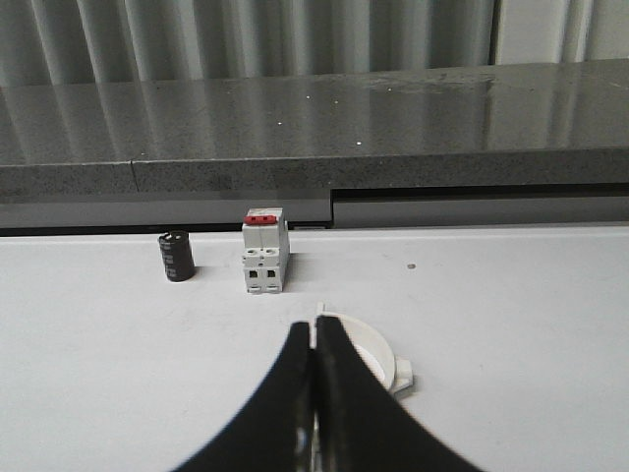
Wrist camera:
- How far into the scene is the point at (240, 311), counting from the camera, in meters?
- I'd say 0.450 meters.
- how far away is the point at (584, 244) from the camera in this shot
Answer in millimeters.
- That's 525 millimeters.
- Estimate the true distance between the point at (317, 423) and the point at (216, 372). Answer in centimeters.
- It comes to 30.5 centimeters.
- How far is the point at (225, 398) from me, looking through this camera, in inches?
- Roughly 14.0 inches.
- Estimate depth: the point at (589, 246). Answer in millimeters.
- About 520 millimeters.
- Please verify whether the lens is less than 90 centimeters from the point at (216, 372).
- Yes
